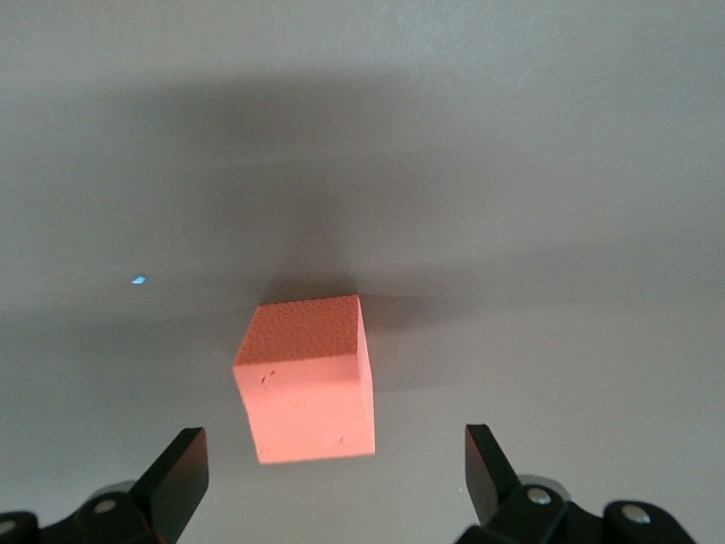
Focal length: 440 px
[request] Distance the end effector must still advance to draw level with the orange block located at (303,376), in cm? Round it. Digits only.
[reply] 5
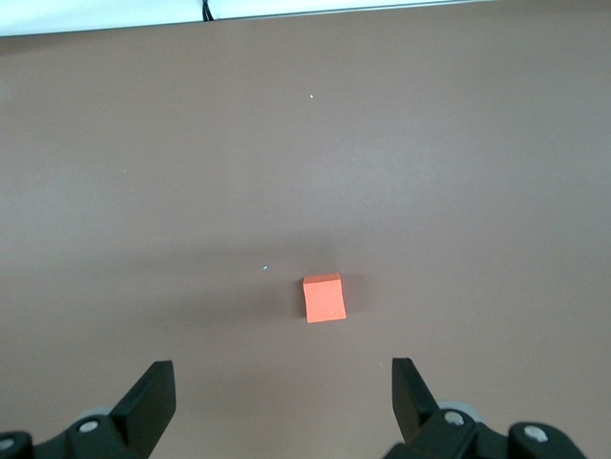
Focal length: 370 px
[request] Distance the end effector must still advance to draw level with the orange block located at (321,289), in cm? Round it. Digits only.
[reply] 40
